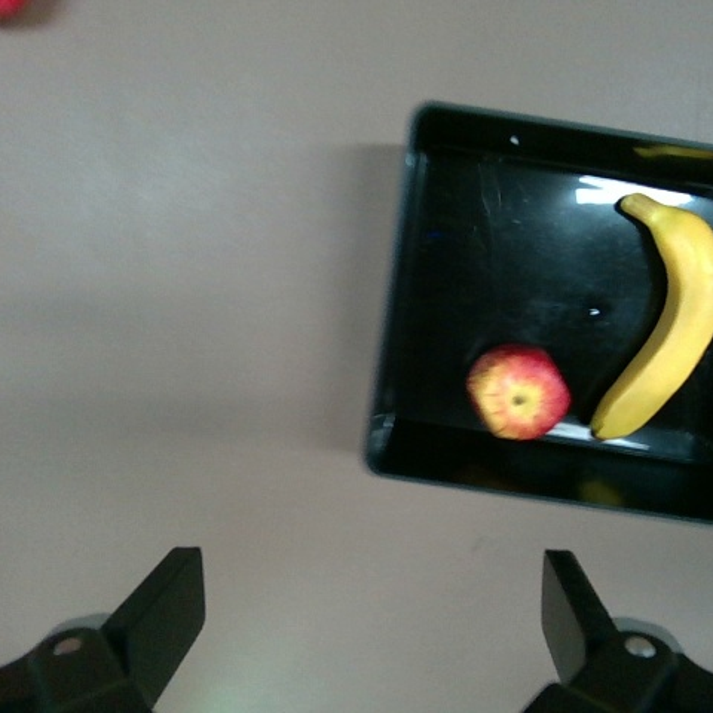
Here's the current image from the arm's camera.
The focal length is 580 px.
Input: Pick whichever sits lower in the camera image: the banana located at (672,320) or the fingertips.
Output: In the camera image, the fingertips appear lower than the banana located at (672,320).
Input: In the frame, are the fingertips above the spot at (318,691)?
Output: Yes.
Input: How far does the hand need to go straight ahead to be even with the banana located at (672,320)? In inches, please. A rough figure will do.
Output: 10 inches from the fingertips.
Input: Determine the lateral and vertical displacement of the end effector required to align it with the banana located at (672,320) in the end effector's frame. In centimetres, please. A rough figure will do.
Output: Shift 20 centimetres to the right and 7 centimetres up.
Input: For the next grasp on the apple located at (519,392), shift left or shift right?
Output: The answer is right.
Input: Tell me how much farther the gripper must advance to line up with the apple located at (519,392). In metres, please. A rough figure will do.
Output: 0.24 metres more.
